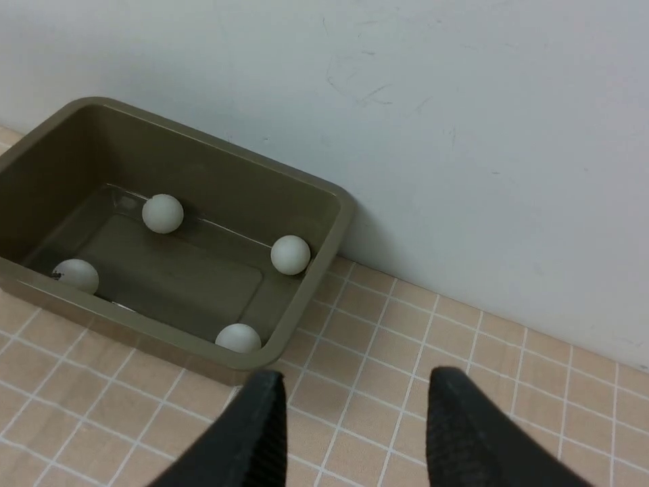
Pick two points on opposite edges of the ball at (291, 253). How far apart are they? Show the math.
Real size ~ 3.9 cm
Edges: (276, 269), (303, 241)
Size in pixels = sqrt((303 - 276)**2 + (269 - 241)**2) = 39 px
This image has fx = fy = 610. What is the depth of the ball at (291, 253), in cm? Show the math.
Distance = focal length * real size / size in pixels = 610 * 3.9 / 39 = 61.0 cm
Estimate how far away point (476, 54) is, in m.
0.472
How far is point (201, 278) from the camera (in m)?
0.612
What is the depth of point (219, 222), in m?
0.659
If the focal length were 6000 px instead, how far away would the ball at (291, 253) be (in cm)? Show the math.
Distance = focal length * real size / size in pixels = 6000 * 3.9 / 39 = 600.0 cm
